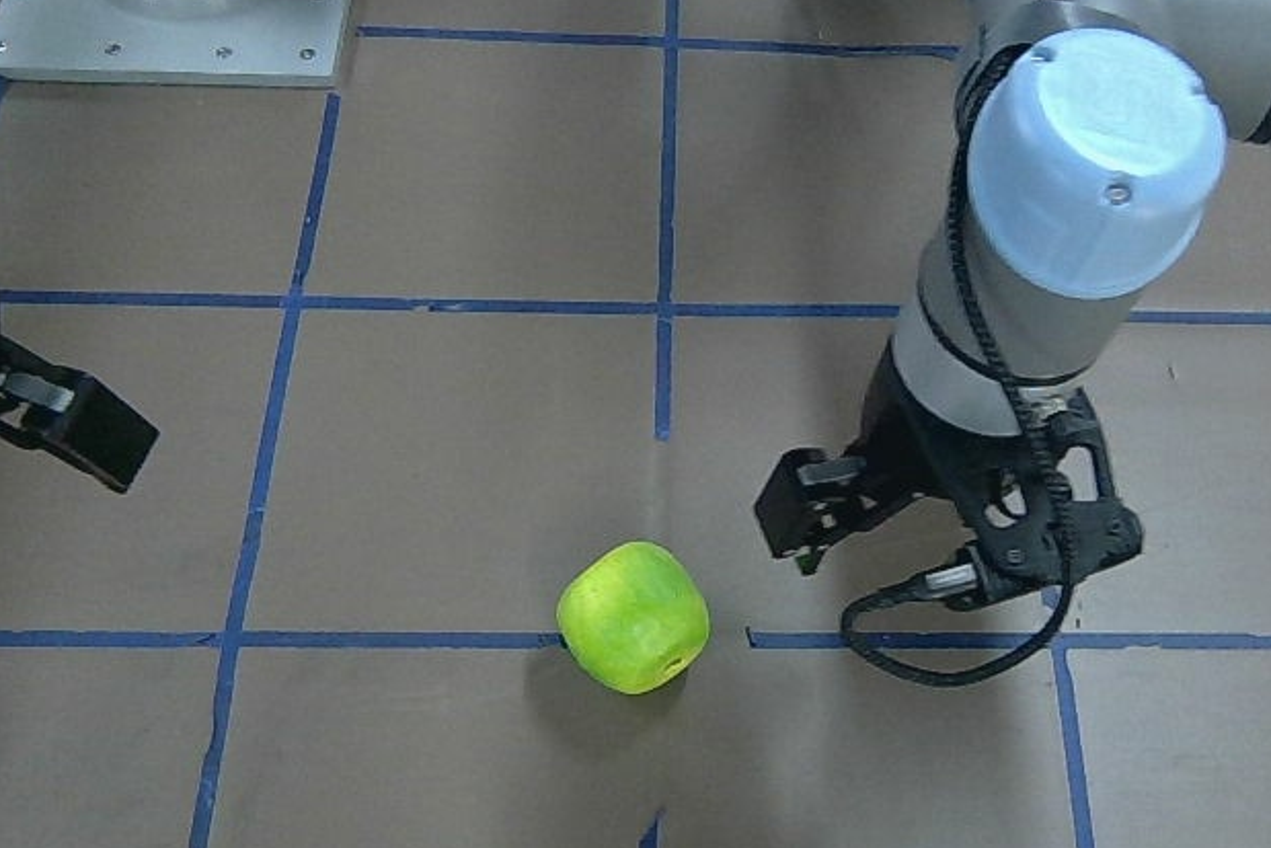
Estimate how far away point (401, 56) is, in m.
1.070
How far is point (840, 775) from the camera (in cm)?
81.8
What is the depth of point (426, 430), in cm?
91.7
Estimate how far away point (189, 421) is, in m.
0.909
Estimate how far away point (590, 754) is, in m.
0.820
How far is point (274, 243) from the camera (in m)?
0.986
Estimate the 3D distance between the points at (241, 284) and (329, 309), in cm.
6.4
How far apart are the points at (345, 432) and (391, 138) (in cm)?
24.5
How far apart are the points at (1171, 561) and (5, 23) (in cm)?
92.0
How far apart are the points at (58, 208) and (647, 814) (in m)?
0.592
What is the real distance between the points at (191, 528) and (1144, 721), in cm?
58.5
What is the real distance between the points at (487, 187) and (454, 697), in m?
0.379
